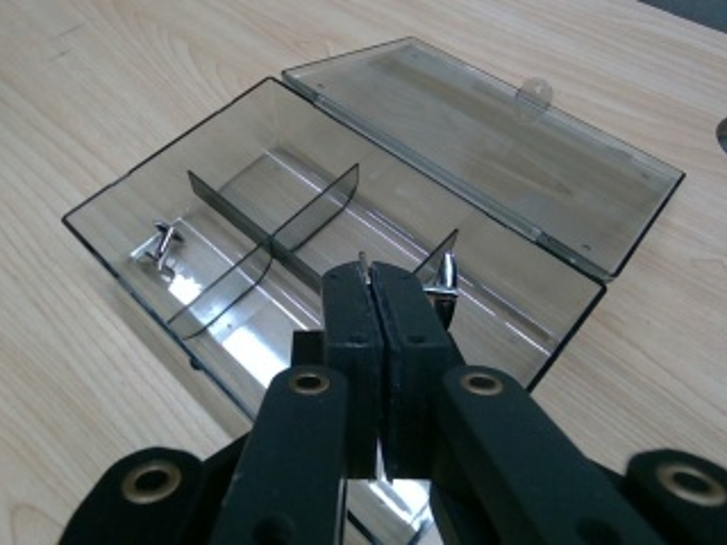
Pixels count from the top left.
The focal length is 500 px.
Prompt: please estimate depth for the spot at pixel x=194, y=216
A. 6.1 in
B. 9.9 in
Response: B.

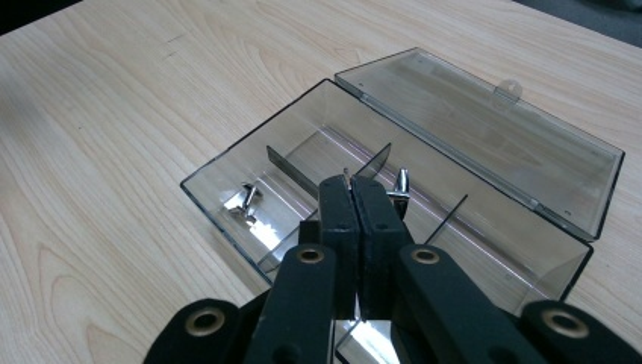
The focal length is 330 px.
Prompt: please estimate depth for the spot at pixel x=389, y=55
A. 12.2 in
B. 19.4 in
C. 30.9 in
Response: A.

